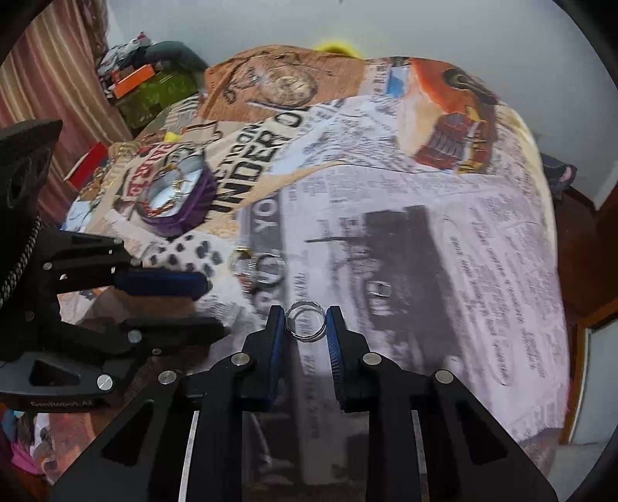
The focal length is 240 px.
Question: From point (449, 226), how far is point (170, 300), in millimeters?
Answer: Straight line: 213 mm.

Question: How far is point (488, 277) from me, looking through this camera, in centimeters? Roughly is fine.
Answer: 13 cm or so.

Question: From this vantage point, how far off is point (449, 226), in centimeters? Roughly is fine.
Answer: Looks like 16 cm.

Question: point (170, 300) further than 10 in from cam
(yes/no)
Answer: No

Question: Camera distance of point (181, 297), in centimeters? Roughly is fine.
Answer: I'd estimate 14 cm.

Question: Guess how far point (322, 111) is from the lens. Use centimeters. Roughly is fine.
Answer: Roughly 30 cm.

